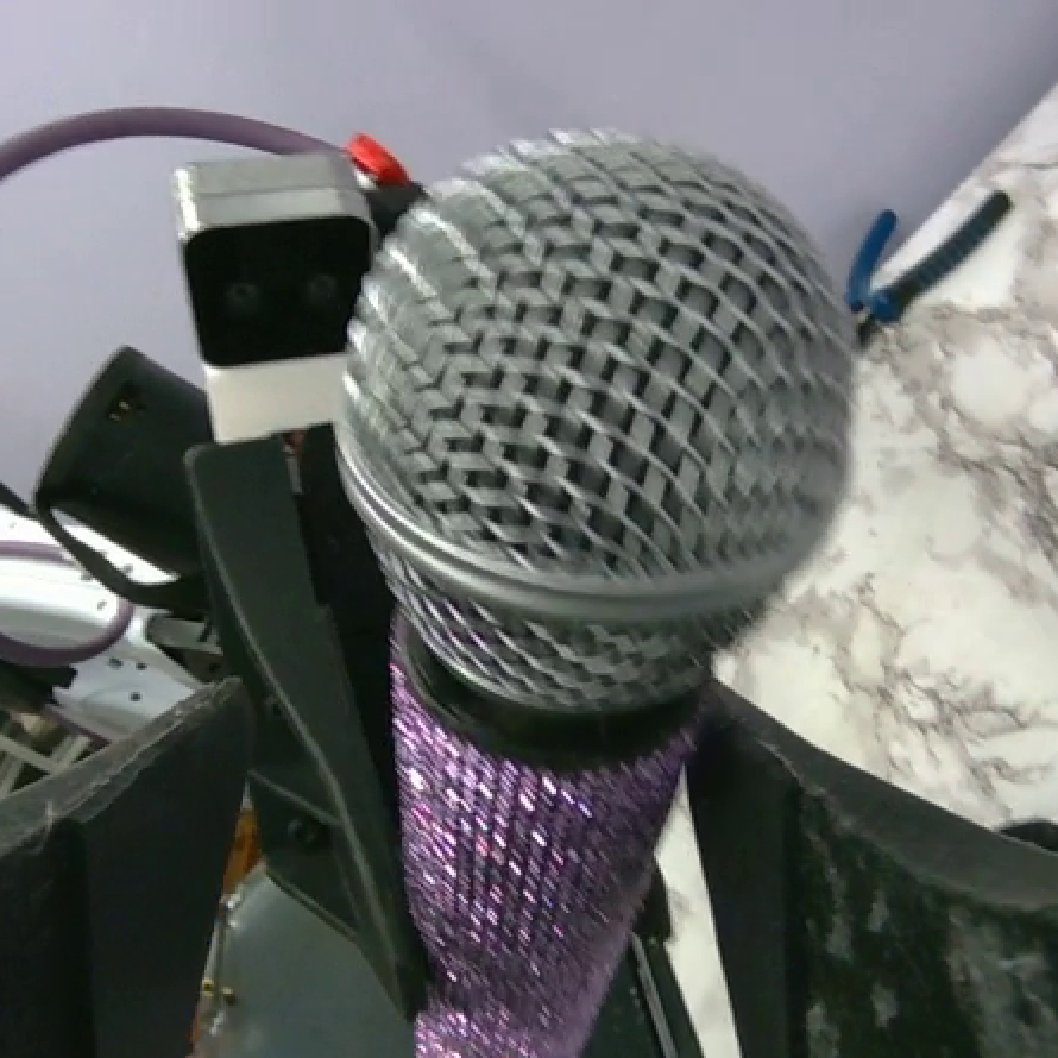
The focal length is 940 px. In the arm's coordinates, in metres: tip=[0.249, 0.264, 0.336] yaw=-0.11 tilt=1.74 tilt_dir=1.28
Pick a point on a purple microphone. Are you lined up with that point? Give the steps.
Purple microphone: at (593, 426)
Where the gripper would land, going straight down: right of the image
Gap right in the image ≈ 0.058 m (as if seen from straight overhead; perspective puts the point's pixel left of the landing spot)
Gap up in the image ≈ -0.034 m
Image right, in the arm's axes = (cos(yaw), sin(yaw)) = (cos(-0.11), sin(-0.11)) = (0.994, -0.110)
Image up, in the arm's axes = (-sin(yaw), cos(yaw)) = (0.110, 0.994)
Move = gap right × image right + gap up × image up = 0.058 × (0.994, -0.110) + (-0.034) × (0.110, 0.994) = (0.054, -0.040) m
New position = tip + move = (0.249, 0.264) + (0.054, -0.040) = (0.303, 0.224) m
Distance to move = √(0.054² + (-0.040)²) = 0.067 m
Lined up (within 0.02 m)? 0.067 ≥ 0.02, so no
